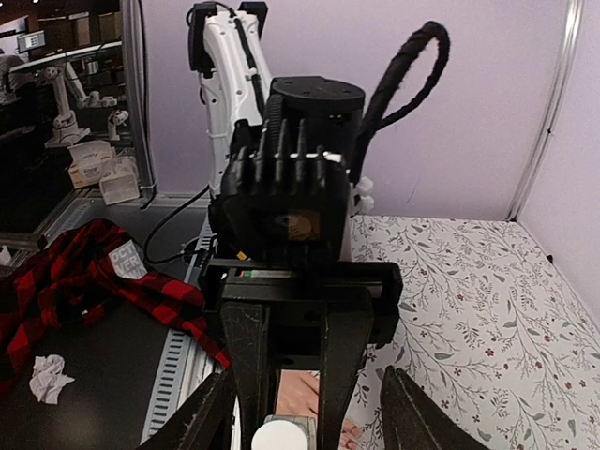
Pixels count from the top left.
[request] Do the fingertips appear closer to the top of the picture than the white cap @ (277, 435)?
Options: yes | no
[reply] yes
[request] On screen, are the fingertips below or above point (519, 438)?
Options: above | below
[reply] above
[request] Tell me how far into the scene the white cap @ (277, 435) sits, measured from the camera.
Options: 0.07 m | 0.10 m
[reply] 0.07 m
